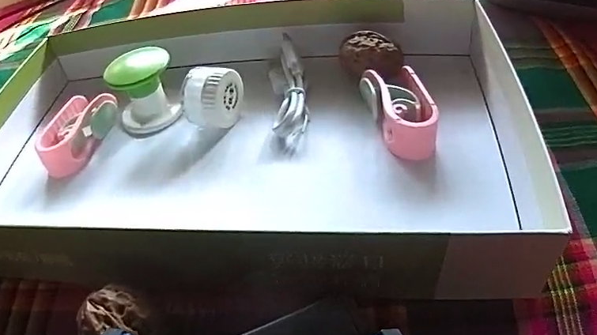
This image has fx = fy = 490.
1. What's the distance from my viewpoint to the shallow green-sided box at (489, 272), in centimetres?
I'd estimate 13.0 cm.
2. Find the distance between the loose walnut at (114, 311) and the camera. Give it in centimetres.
Looks like 13.4 cm.
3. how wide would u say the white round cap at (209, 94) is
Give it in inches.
Somewhere near 1.1 in.
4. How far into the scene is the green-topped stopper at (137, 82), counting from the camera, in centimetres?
Roughly 20.8 cm.
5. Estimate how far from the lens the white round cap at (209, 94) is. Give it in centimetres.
20.2 cm or so.
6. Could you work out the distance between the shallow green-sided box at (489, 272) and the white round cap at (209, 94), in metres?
Looks like 0.132 m.
